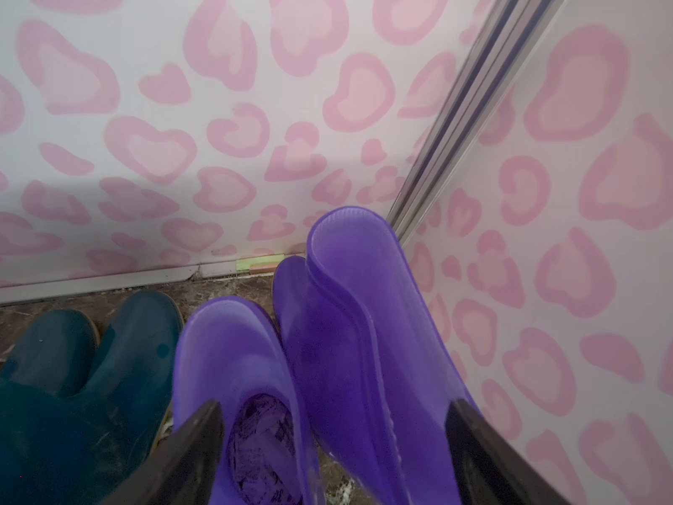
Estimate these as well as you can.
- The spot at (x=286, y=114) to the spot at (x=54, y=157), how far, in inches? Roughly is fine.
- 8 inches
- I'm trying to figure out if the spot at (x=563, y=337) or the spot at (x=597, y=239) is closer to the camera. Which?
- The spot at (x=597, y=239)
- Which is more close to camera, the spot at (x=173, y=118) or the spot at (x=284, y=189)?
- The spot at (x=173, y=118)
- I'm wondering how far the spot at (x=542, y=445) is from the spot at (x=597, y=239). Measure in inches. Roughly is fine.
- 8 inches
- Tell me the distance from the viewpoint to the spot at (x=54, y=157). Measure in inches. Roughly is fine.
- 10 inches
